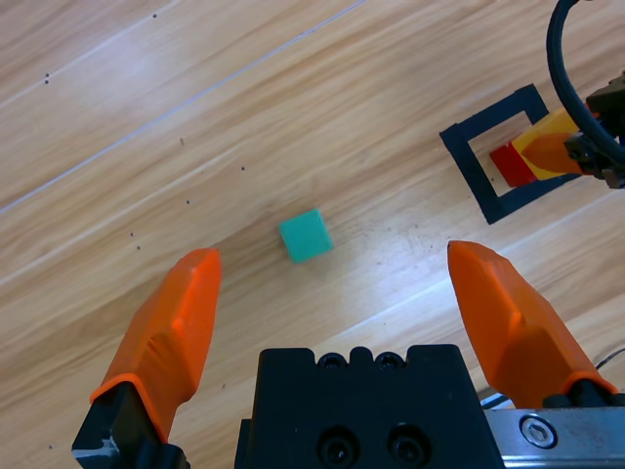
Ignore everything else; how wide is the green cube at <305, 236>? Answer in cm. Return JSON. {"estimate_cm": 4.1}
distance camera the green cube at <305, 236>
Answer in cm. Return JSON. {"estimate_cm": 34.8}
